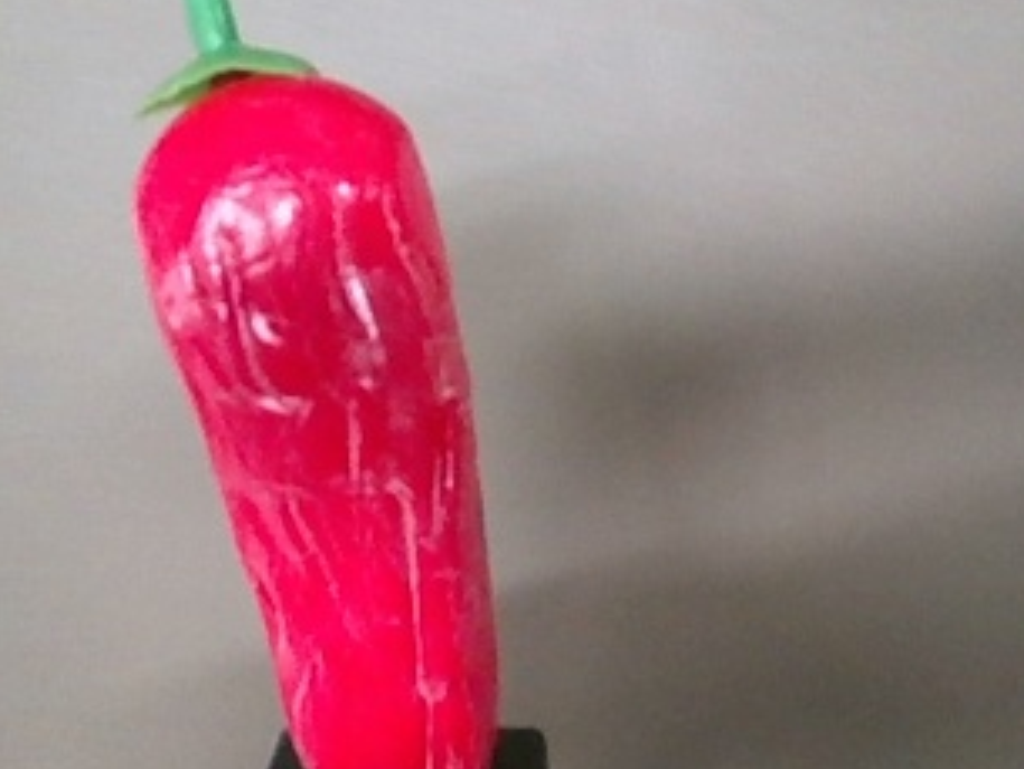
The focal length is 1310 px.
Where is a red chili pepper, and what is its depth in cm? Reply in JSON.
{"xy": [297, 266], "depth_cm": 11.0}
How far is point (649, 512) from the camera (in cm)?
24.9
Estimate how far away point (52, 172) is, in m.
0.250
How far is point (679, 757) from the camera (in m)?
0.254
